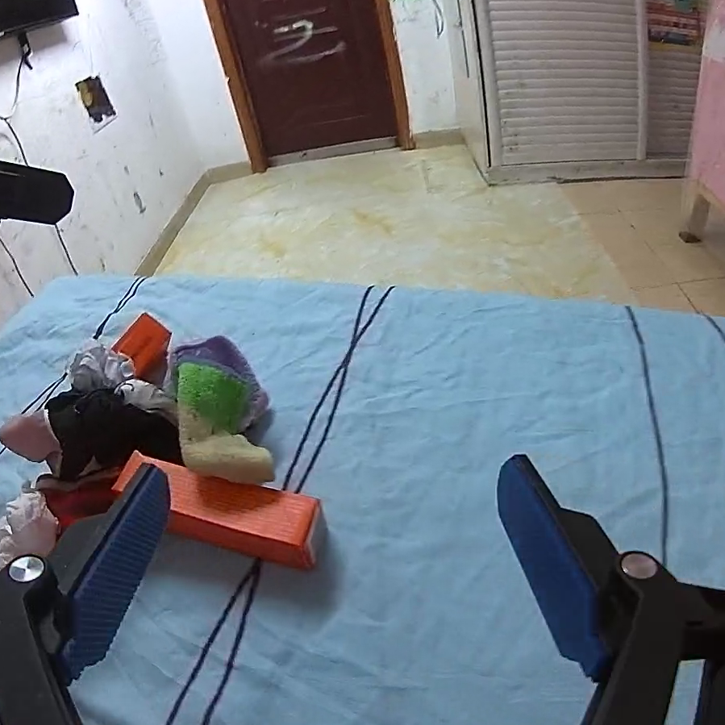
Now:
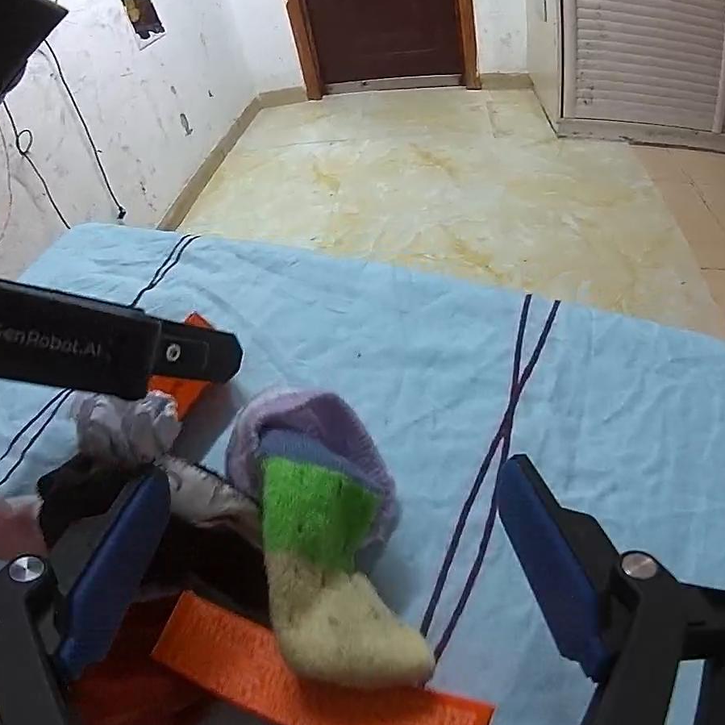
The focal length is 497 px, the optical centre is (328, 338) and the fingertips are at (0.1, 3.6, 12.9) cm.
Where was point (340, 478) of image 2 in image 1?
[222, 374]
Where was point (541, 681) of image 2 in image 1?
[368, 507]
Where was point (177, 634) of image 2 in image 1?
[130, 473]
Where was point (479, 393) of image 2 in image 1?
[329, 346]
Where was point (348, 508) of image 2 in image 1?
[228, 391]
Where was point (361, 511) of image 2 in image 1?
[237, 394]
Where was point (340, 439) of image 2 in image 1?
[225, 358]
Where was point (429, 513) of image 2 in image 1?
[292, 414]
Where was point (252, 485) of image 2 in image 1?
[174, 389]
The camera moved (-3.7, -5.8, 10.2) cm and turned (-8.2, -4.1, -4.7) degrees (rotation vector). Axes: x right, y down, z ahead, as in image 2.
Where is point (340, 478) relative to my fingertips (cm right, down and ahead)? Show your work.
Same point in image 1: (222, 374)
Lens distortion: small
Without the rotation = (222, 374) rotated by (8.2, 4.1, 4.7) degrees = (259, 296)
Shift in y = 296 − 478 = -182 px
Pixels from centre = 296 − 338 = -42 px
Depth = (focal length × move down − pixels from centre × move ahead) / shift = (497 × (-5.8) − (-42) × 10.2) / (-182) = (-2882.6 − (-428.4)) / (-182) = -2454.2 / (-182) = 13.5 cm
Right of the camera = (x − centre x) × depth / focal length = (340 − 328) × 13.5 / 497 = 0.3 cm
Down from the camera = (y − centre y) × depth / focal length = (478 − 338) × 13.5 / 497 = 3.8 cm
From the fingertips = (right, down, depth) − fingertips = (0.3, 3.8, 13.5) − (0.1, 3.6, 12.9) = (0.2, 0.2, 0.6) cm
Between the fingers? yes
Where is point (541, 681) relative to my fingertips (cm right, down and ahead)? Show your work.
Same point in image 1: (368, 507)
Lens distortion: too large to triangulate
Depth ≈ 11.3 cm
Right of the camera ≈ 6.4 cm
Down from the camera ≈ 10.3 cm
From the fingertips = (right, down, depth) − fingertips = (6.4, 10.3, 11.3) − (0.1, 3.6, 12.9) = (6.3, 6.7, -1.6) cm
Between the fingers? no
